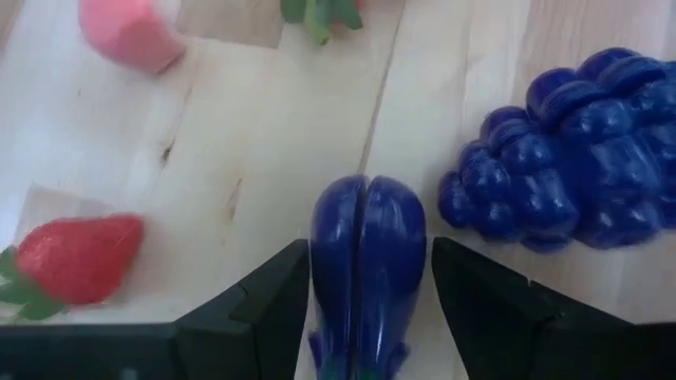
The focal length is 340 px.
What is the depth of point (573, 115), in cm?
7.6
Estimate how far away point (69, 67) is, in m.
0.144
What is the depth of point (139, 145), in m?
0.136
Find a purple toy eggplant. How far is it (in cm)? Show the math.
Pixel: (367, 241)
Endpoints: (312, 277), (420, 278)
Span in pixels = √((420 − 312)² + (278 − 277)²) = 108 px
Actual span ≈ 3.0 cm
Distance = focal length × actual span ÷ span in pixels = 340 × 3.0 ÷ 108 = 9.4 cm
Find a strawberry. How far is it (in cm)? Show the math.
Pixel: (64, 269)
Endpoints: (59, 220), (83, 304)
Span in pixels = √((83 − 59)² + (304 − 220)²) = 87 px
Actual span ≈ 2.9 cm
Distance = focal length × actual span ÷ span in pixels = 340 × 2.9 ÷ 87 = 11.3 cm
